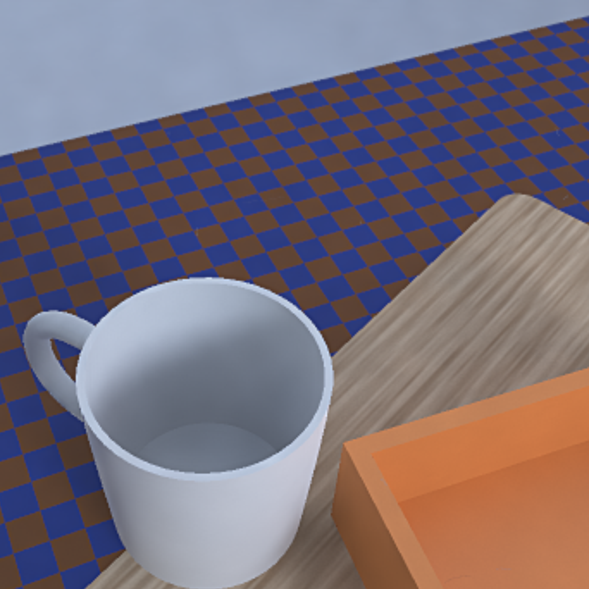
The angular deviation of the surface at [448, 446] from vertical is 0°.
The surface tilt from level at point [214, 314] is 87°.
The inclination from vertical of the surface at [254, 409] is 4°.
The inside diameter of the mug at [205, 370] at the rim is 7.8 cm.
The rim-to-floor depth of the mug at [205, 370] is 7.9 cm.
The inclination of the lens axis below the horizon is 47°.
